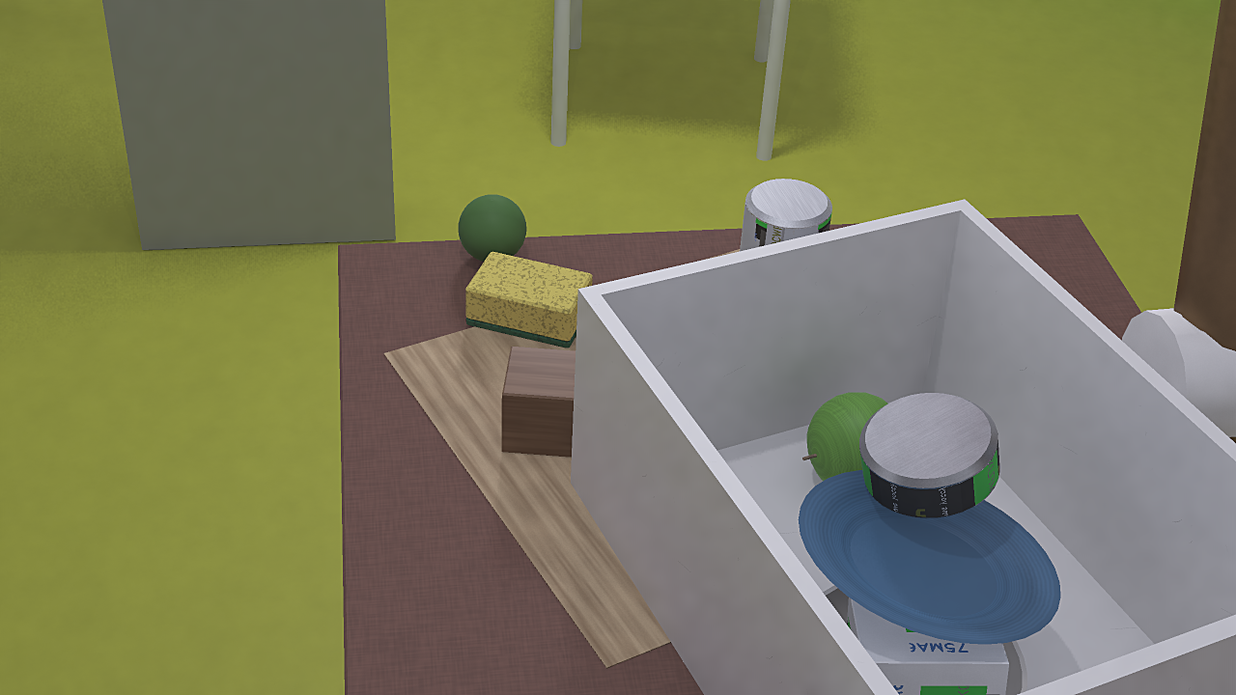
Q: Can I get the width of the ball?
A: Close to 0.054 metres.
Q: Find the true width of the can seen at [930, 456].
A: Around 0.083 metres across.
Q: Which is the more distant of the plate seen at [931, 565] and the block seen at [539, 402]?
A: The block is further.
Q: The can seen at [930, 456] vs the ball, which is nearer the lens?
A: The can is closest.
Q: Let's figure out how wide the block seen at [539, 402] is.
A: Approximately 0.050 metres.
Q: What is the longest measurement of the block seen at [539, 402]?
A: Roughly 0.076 metres at its longest.
